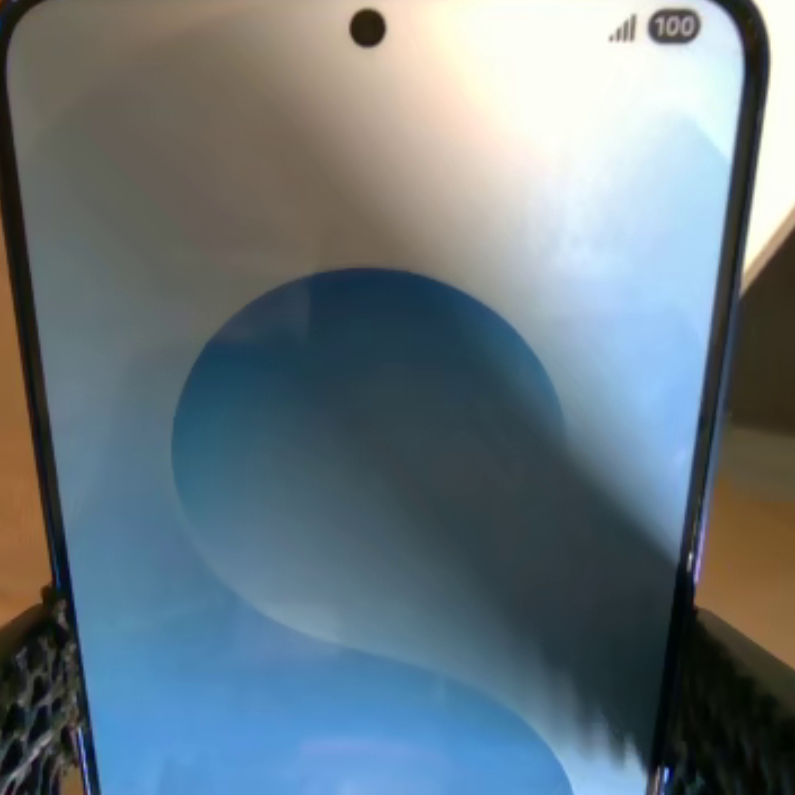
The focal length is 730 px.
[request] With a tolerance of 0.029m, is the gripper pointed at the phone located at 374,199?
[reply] nope
